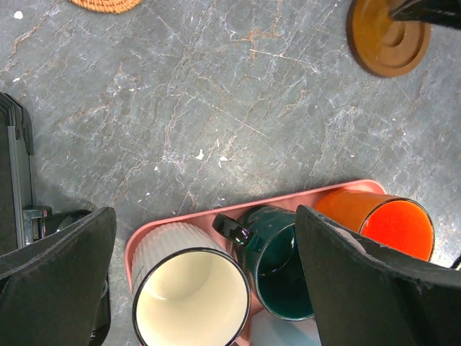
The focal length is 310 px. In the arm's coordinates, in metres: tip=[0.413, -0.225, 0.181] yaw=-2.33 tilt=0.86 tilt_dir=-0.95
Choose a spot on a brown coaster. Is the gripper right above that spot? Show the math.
Brown coaster: at (388, 42)
Going straight down, the gripper lands at: (168, 186)
Error right in the image ≈ 0.252 m
Error up in the image ≈ 0.161 m
Image right, in the arm's axes = (cos(yaw), sin(yaw)) = (cos(-2.33), sin(-2.33)) = (-0.688, -0.725)
Image up, in the arm's axes = (-sin(yaw), cos(yaw)) = (0.725, -0.688)
Move = error right · image right + error up · image up = 0.252 · (-0.688, -0.725) + 0.161 · (0.725, -0.688) = (-0.057, -0.293) m
Goal = tip + move = (0.413, -0.225) + (-0.057, -0.293) = (0.356, -0.518) m
Length of the move = √((-0.057)² + (-0.293)²) = 0.298 m
Lined up (within 0.02 m)? 0.298 ≥ 0.02, so no
